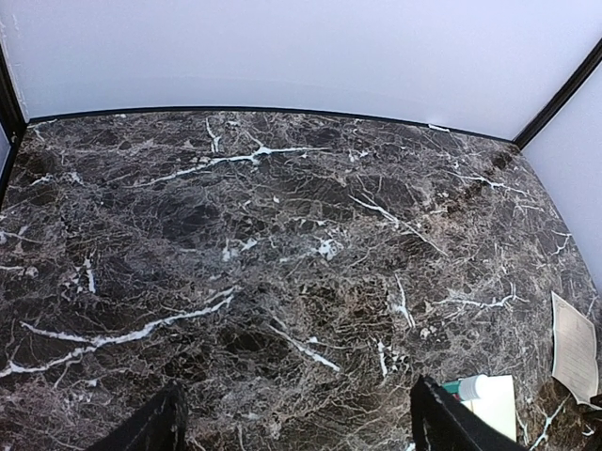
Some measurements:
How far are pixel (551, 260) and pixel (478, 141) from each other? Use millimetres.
322
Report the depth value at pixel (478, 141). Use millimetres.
659
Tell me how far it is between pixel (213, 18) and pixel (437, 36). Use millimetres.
365
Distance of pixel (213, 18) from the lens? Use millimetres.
353
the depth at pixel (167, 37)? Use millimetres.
356
